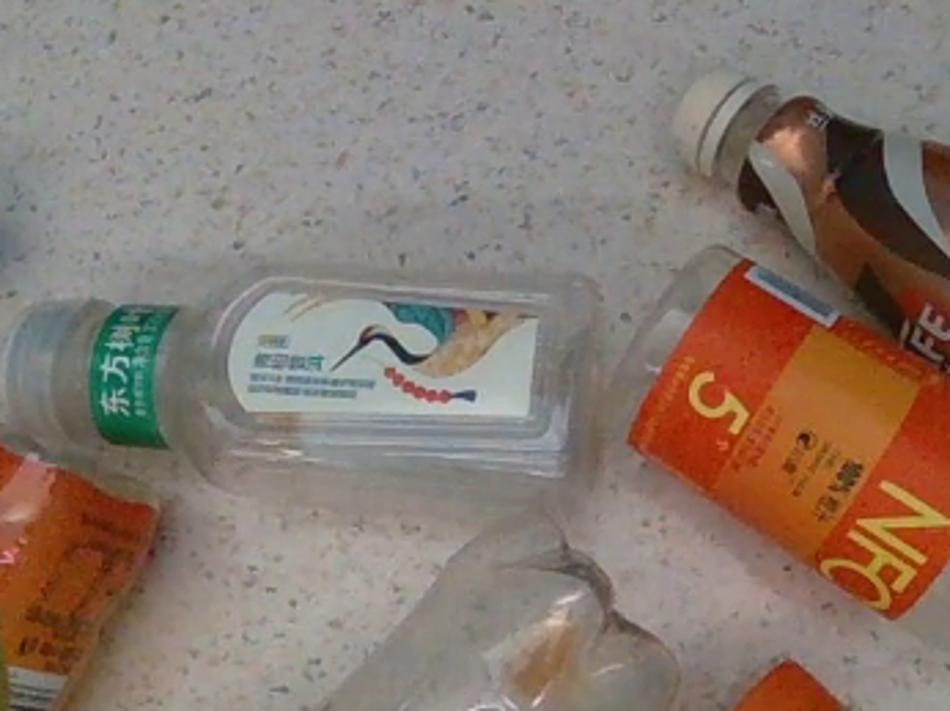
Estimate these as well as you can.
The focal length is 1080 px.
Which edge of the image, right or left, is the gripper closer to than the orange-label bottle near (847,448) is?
left
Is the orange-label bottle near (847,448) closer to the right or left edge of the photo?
right
